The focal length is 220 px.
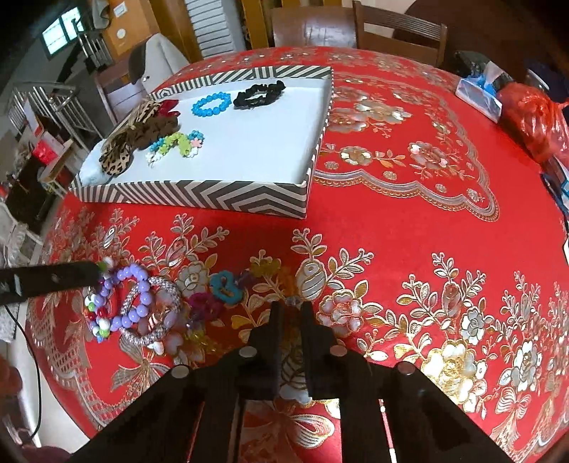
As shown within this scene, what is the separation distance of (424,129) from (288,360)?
0.911ft

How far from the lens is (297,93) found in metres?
0.23

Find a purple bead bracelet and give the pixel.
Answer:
[137, 310]

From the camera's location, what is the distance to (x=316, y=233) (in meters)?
0.15

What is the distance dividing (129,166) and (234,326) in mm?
251

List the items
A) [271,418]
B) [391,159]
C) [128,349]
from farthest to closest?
1. [391,159]
2. [128,349]
3. [271,418]

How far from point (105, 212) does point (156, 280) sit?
0.15 meters

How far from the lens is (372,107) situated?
215 mm

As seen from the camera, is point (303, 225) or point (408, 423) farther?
point (303, 225)

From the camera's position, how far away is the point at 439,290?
0.404 feet

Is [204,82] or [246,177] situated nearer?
[246,177]

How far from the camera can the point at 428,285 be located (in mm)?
126

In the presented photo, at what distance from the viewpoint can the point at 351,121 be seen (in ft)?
0.66

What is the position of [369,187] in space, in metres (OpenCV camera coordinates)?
(0.066, -0.052, 0.162)

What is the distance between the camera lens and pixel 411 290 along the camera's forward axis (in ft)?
0.41

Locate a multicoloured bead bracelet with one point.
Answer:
(176, 142)

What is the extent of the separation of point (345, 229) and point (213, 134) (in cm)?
18.2

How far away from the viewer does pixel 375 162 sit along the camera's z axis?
0.17 metres

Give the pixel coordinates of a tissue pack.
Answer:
(478, 93)

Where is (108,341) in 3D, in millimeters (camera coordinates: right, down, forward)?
(-152, 75, 130)

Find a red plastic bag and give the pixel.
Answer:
[533,118]

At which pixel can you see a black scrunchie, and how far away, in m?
(259, 93), 0.241 m

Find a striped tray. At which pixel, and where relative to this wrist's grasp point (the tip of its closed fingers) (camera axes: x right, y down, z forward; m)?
(199,198), offset (-0.065, -0.077, 0.020)
